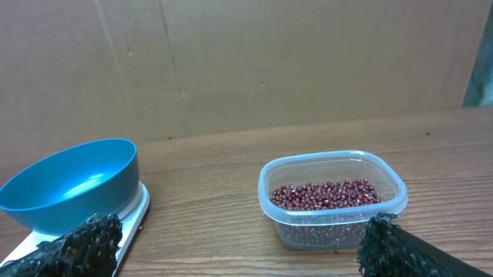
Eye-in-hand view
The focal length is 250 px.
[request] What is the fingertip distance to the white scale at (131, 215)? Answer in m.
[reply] approx 0.321 m
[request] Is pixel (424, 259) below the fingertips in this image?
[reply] yes
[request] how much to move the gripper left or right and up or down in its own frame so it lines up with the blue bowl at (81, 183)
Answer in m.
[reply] left by 0.270 m and down by 0.168 m
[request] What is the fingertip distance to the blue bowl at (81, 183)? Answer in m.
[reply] approx 0.414 m
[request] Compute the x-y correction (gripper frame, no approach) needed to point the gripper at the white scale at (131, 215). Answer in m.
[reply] left by 0.165 m and down by 0.181 m
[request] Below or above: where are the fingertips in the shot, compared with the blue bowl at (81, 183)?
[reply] below
